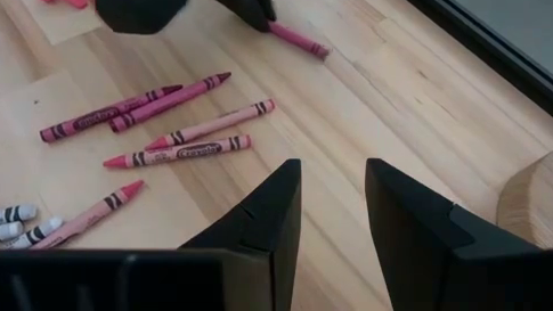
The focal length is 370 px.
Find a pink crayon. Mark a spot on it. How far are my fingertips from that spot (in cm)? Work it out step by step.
Where the fingertips would meet: pixel (339, 171), depth ≈ 10.9 cm
Pink crayon: pixel (125, 121), depth ≈ 24.2 cm
Ahead = object depth − fingertip depth = 24.2 − 10.9 = 13.3 cm
Right of the fingertips ≈ -12.7 cm
Down from the fingertips ≈ -1.0 cm
Distance = √(ahead² + right² + down²) = √(13.3² + (-12.7)² + (-1.0)²) = 18.4 cm
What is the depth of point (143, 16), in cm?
21.0
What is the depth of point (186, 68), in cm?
28.0
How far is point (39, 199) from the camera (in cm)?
21.1
